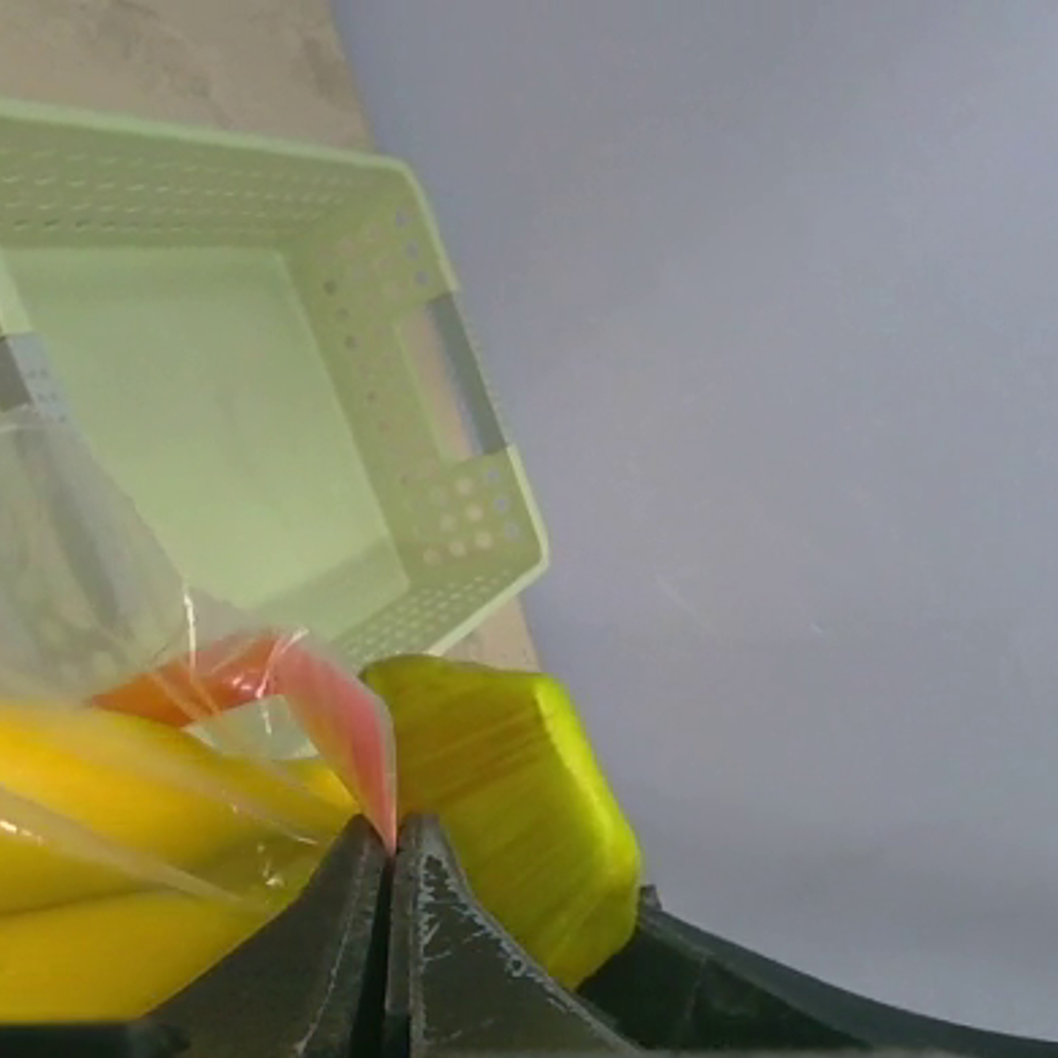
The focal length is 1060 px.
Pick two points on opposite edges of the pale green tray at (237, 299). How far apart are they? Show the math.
Actual size ≈ 15.7 cm
Edge pixels: (132, 498), (301, 148)
Size in pixels = sqrt((301 - 132)^2 + (498 - 148)^2) = 389 px
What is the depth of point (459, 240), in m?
0.707
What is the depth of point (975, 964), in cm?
67.6
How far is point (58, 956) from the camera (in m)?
0.138
